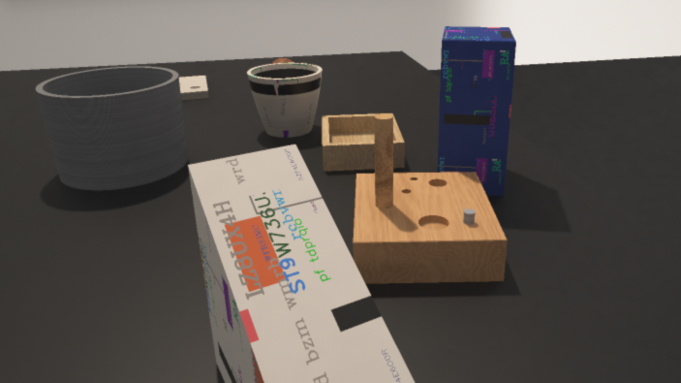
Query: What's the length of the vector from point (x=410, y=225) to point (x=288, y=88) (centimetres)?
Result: 25.7
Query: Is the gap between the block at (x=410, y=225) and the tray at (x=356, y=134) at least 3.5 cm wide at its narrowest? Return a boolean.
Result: True
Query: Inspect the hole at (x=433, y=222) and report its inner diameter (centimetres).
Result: 1.9
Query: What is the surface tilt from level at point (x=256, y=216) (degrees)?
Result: 30
